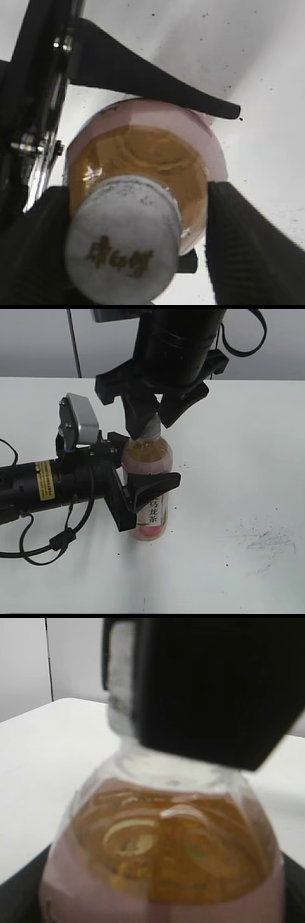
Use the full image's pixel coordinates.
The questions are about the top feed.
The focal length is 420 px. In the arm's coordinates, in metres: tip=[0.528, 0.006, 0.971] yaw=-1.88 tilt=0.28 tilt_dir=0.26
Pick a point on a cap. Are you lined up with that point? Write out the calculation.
Cap: pixel (121, 251)
Going straight down, the gripper lands at: (139, 215)
Gap right in the image ≈ -0.001 m
Gap up in the image ≈ 0.001 m
Image right, in the arm's axes = (cos(yaw), sin(yaw)) = (cos(-1.88), sin(-1.88)) = (-0.304, -0.953)
Image up, in the arm's axes = (-sin(yaw), cos(yaw)) = (0.953, -0.304)
Move = gap right * image right + gap up * image up = -0.001 * (-0.304, -0.953) + 0.001 * (0.953, -0.304) = (0.001, 0.001) m
Target = tip + move = (0.528, 0.006) + (0.001, 0.001) = (0.529, 0.007) m
Length of the move = sqrt(0.001^2 + 0.001^2) = 0.001 m
Lined up (within 0.02 m)? 0.001 < 0.02, so yes
